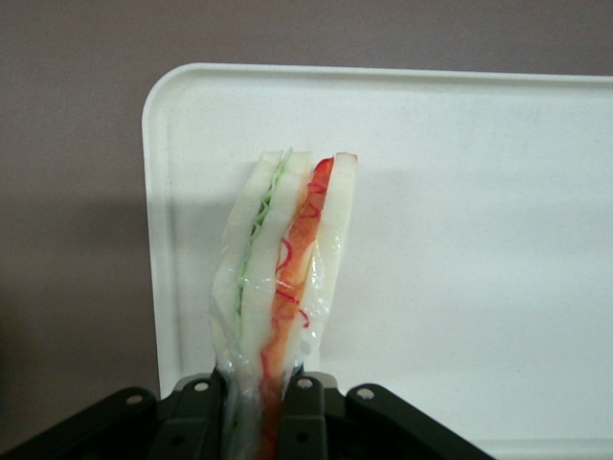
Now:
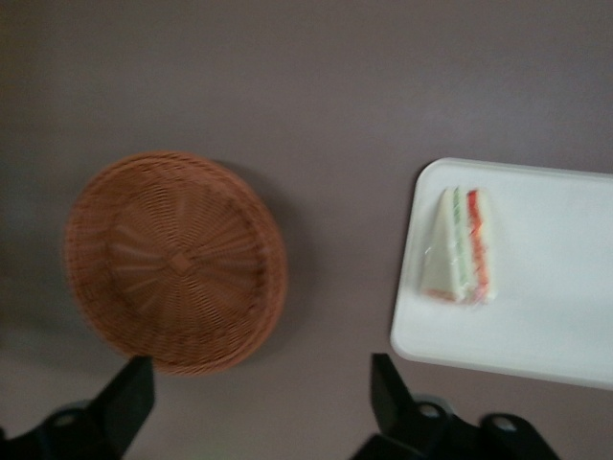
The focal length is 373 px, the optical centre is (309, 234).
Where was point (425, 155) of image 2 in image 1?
[163, 62]
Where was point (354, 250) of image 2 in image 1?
[64, 276]
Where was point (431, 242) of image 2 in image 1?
[213, 242]
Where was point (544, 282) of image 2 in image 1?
[437, 289]
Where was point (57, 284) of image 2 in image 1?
out of view
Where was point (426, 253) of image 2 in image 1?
[207, 264]
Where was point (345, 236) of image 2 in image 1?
[37, 250]
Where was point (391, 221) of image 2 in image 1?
[124, 209]
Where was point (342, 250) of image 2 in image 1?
[39, 279]
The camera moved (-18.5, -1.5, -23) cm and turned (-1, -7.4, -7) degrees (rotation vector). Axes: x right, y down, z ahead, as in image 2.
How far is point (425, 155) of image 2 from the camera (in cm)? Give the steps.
In image 1: (163, 62)
Lens distortion: small
Corrected for the turn = (163, 62) rotated by (1, 7.4, 7) degrees = (236, 47)
Parallax in x = 236 - 425 = -189 px
Pixels from centre = 236 - 309 = -73 px
Depth = (focal length × move right - pixels from centre × move ahead) / parallax = (373 × (-18.5) - (-73) × (-23)) / (-189) = (-6900.5 - 1679) / (-189) = -8579.5 / (-189) = 45.4 cm
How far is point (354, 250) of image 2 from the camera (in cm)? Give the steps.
In image 1: (64, 276)
Lens distortion: small
Corrected for the turn = (64, 276) rotated by (1, 7.4, 7) degrees = (125, 242)
Parallax in x = 125 - 354 = -229 px
Pixels from centre = 125 - 309 = -184 px
Depth = (focal length × move right - pixels from centre × move ahead) / parallax = (373 × (-18.5) - (-184) × (-23)) / (-229) = (-6900.5 - 4232) / (-229) = -11132.5 / (-229) = 48.6 cm
